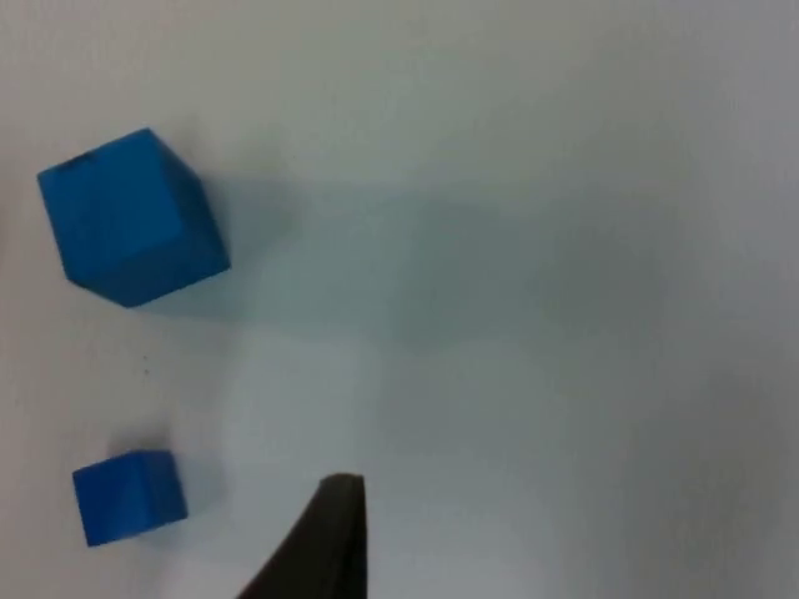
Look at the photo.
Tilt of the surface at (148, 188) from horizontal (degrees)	0
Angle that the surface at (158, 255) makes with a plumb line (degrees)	1
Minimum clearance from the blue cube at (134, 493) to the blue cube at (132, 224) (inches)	2.4
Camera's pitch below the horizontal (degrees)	73
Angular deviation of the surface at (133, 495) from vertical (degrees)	86
